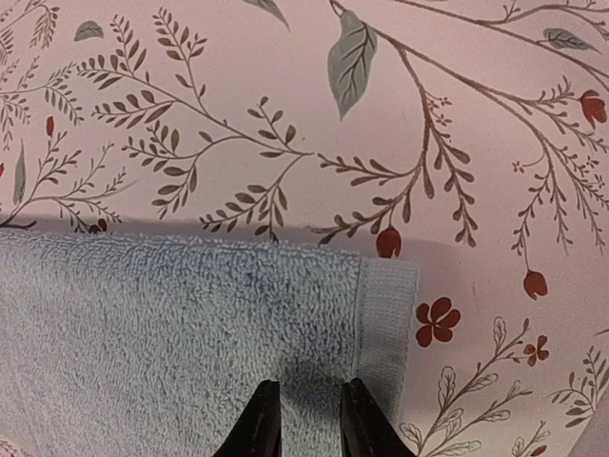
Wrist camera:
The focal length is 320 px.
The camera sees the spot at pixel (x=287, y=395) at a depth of 9.9 cm.
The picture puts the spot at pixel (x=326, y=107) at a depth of 9.9 cm.
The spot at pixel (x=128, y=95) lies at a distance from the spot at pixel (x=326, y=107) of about 7.8 cm.
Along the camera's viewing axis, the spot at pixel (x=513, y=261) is 9.3 cm out.
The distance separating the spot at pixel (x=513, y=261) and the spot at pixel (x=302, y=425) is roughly 9.2 cm.
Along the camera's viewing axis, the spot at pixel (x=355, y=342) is 9.5 cm out.
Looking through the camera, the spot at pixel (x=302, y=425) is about 9.9 cm away.
